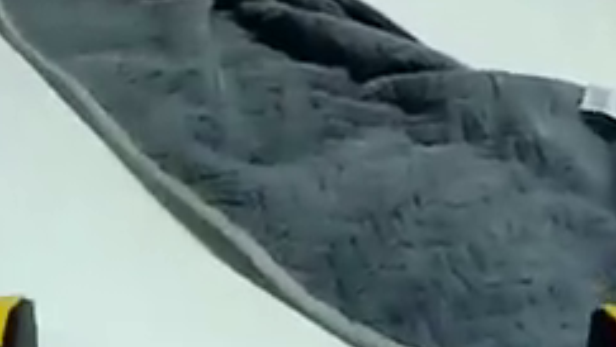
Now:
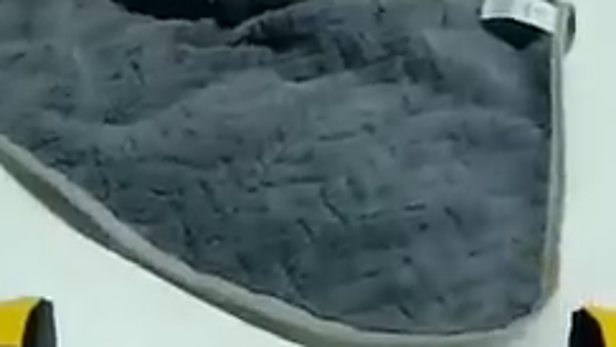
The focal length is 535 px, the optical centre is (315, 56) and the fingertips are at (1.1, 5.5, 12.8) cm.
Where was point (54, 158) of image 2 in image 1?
[215, 196]
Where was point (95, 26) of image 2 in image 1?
[229, 53]
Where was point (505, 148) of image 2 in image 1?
[594, 236]
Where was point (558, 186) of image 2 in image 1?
out of view
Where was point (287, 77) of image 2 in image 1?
[417, 140]
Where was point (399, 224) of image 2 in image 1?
[513, 295]
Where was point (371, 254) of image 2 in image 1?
[492, 319]
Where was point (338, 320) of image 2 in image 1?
out of view
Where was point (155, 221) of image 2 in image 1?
[311, 270]
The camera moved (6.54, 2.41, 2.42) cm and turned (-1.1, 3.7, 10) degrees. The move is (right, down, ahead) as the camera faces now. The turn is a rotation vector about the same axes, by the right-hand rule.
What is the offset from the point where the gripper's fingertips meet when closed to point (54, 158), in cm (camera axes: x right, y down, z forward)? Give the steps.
Match in image 1: (215, 196)
Lens distortion: too large to triangulate
Depth ≈ 22.3 cm
Right of the camera ≈ -12.0 cm
Down from the camera ≈ 4.7 cm
From the fingertips = (right, down, depth) − fingertips = (-12.0, 4.7, 22.3) − (1.1, 5.5, 12.8) = (-13.1, -0.8, 9.5) cm
Between the fingers? no
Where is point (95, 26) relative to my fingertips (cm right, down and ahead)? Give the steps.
Match in image 1: (229, 53)
Lens distortion: too large to triangulate
Depth ≈ 33.3 cm
Right of the camera ≈ -14.6 cm
Down from the camera ≈ -2.0 cm
From the fingertips = (right, down, depth) − fingertips = (-14.6, -2.0, 33.3) − (1.1, 5.5, 12.8) = (-15.7, -7.5, 20.5) cm
Between the fingers? no
